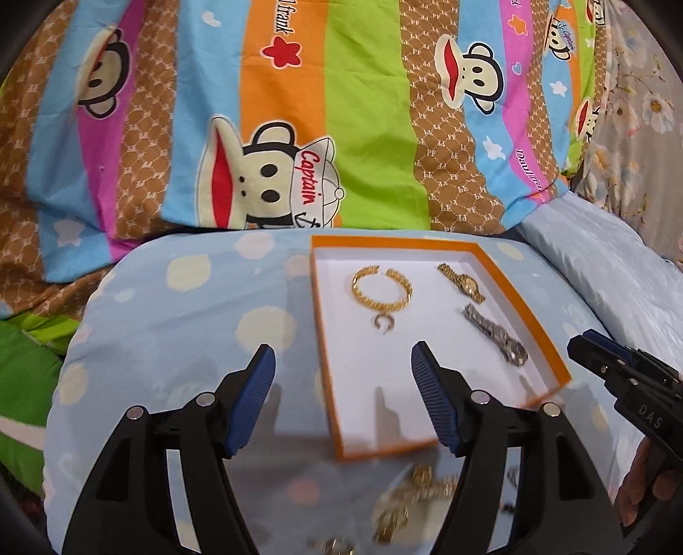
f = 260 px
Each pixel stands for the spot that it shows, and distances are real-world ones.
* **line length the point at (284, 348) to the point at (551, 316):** 31.5 centimetres
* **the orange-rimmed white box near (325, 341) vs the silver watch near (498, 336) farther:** The silver watch
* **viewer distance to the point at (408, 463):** 13.4 centimetres
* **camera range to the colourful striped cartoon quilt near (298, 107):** 32.3 centimetres
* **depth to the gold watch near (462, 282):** 26.9 centimetres
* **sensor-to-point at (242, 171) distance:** 30.7 centimetres
